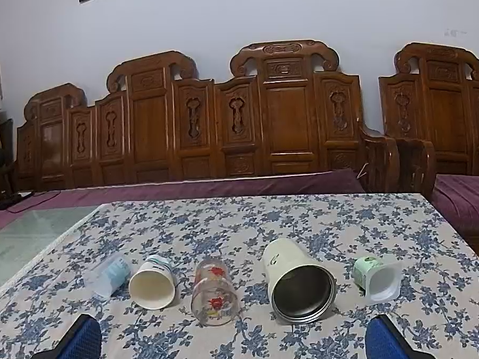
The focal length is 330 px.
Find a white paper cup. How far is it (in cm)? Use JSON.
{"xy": [154, 283], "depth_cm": 48.9}
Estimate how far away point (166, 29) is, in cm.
147.2
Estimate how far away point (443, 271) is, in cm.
49.1
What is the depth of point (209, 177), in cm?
158.6
